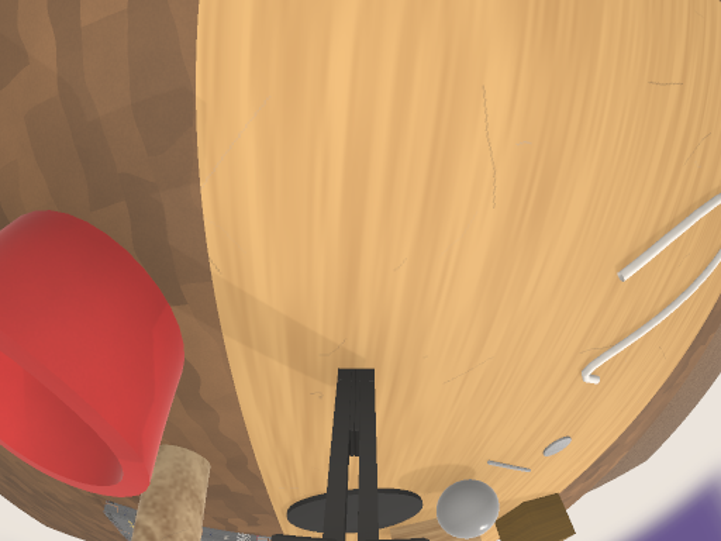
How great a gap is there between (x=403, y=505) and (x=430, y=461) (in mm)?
63

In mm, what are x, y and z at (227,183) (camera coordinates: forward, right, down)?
(82, -34, -22)

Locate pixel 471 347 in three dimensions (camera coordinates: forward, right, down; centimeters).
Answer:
(12.4, 4.2, 2.9)

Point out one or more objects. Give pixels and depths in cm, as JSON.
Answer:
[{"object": "ball", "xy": [468, 509], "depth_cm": 16.7}, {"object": "coin", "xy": [556, 445], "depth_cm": 19.3}, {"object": "cube", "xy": [537, 521], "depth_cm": 24.9}, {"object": "coaster", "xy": [389, 505], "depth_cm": 19.8}, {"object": "cylinder", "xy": [173, 498], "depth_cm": 12.0}]

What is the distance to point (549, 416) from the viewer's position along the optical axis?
0.552 ft

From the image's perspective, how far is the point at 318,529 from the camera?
21.8 cm

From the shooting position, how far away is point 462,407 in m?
0.15

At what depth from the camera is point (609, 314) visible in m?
0.13

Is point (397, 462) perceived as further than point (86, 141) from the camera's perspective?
Yes

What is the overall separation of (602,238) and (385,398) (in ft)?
0.35

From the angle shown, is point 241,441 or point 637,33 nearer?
point 637,33

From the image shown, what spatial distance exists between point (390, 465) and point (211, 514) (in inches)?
6.31

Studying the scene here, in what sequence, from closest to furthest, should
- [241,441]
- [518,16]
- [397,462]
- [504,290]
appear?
[518,16] < [504,290] < [241,441] < [397,462]

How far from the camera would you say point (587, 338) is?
13.5 cm

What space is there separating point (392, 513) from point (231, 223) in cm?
23.7

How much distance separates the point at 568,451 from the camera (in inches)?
8.31

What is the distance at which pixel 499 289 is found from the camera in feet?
0.36

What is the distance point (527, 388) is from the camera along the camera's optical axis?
147 millimetres
